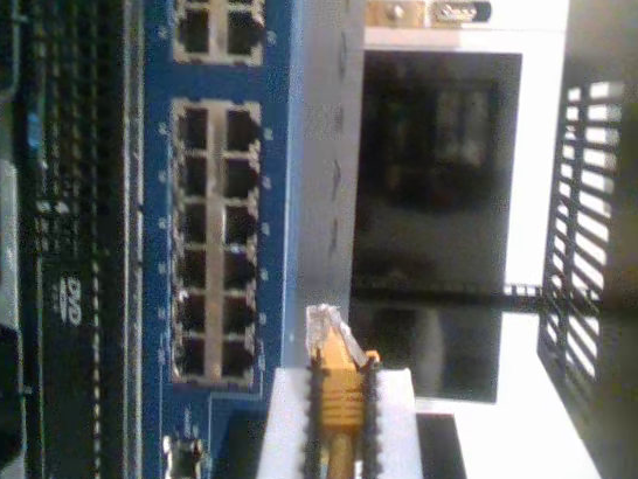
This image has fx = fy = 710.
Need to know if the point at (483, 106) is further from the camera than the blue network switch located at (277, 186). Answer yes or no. Yes.
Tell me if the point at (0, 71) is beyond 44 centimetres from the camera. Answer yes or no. No.
